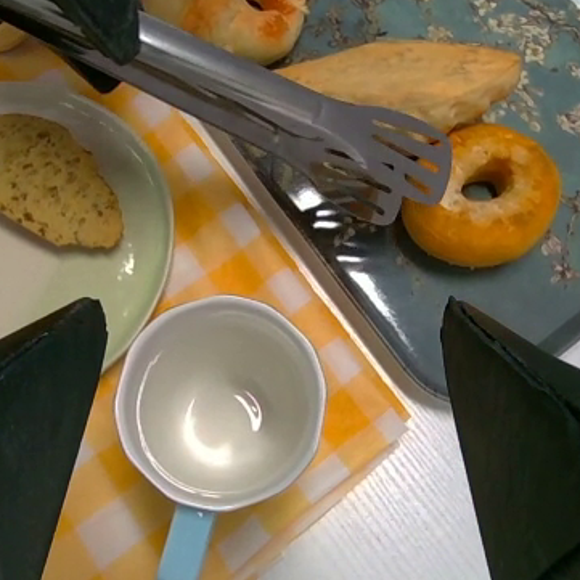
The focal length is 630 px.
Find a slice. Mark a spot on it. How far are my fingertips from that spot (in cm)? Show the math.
Where the fingertips would meet: at (272, 315), depth ~ 14.9 cm
Slice: at (26, 164), depth ~ 35.6 cm
Forward = object depth - fingertip depth = 35.6 - 14.9 = 20.7 cm
Right of the fingertips ~ -14.9 cm
Down from the fingertips ~ -6.3 cm
Total distance = sqrt(forward**2 + right**2 + down**2) = sqrt(20.7**2 + (-14.9)**2 + (-6.3)**2) = 26.3 cm
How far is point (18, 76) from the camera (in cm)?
40.8
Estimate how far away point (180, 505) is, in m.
0.24
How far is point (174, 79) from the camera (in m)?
0.29
